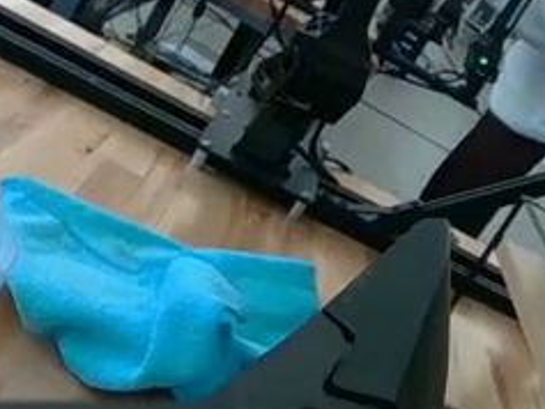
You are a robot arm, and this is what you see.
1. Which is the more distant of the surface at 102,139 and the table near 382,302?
The more distant is the surface at 102,139.
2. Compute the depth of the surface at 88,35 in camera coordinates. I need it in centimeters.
The depth is 89.0 cm.
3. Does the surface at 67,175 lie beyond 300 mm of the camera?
yes
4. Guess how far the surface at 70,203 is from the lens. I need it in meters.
Estimated at 0.566 m.
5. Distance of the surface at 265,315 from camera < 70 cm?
yes
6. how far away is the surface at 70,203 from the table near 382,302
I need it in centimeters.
About 50.9 cm, straight-line.
